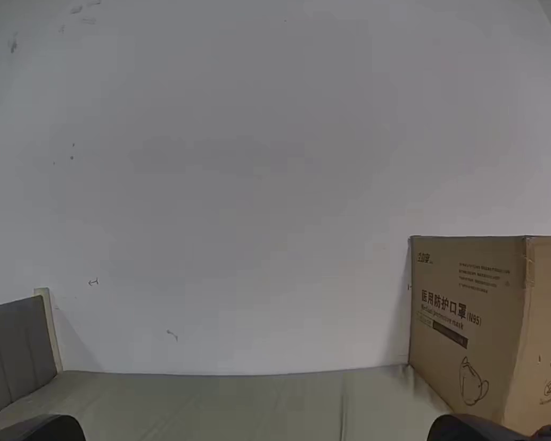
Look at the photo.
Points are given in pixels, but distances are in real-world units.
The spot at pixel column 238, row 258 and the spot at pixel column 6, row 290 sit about 1.197 meters from each other.
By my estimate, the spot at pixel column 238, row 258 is 1.083 meters from the camera.
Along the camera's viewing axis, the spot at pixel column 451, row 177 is 1.100 meters out.
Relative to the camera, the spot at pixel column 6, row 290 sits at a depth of 1.062 meters.
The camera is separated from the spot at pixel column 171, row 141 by 1.117 meters.
